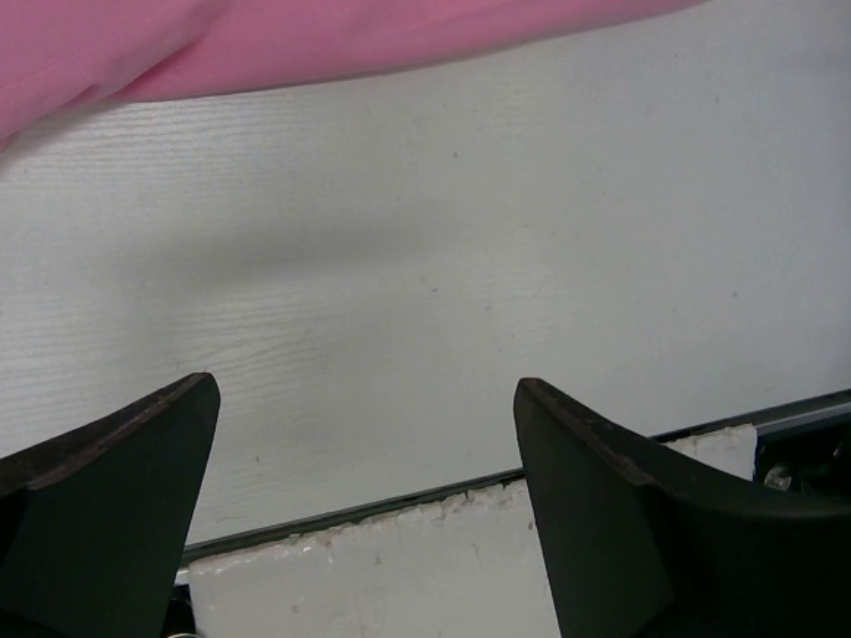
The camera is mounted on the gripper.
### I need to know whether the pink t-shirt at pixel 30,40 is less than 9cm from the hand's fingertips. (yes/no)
No

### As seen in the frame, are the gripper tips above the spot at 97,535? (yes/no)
Yes

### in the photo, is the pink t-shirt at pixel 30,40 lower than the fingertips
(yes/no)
No

